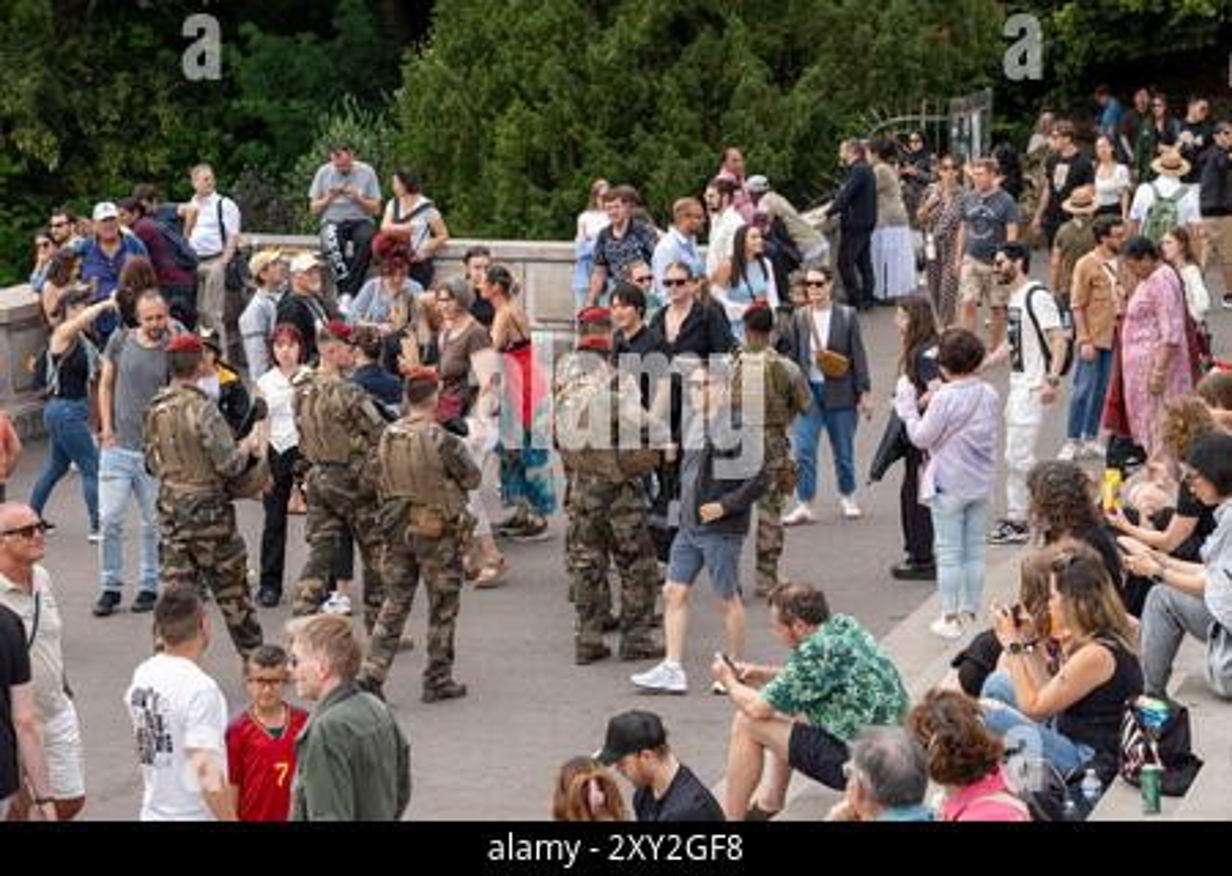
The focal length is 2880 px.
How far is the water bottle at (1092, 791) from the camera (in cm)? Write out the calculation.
Edge pixels: (1086, 770), (1097, 803)
Physical span ≈ 12.9 cm
Span in pixels = √((1097 - 1086)² + (803 - 770)²) = 35 px
Distance from the camera = focal length × physical span / span in pixels = 2880 × 12.9 / 35 = 1061.5 cm
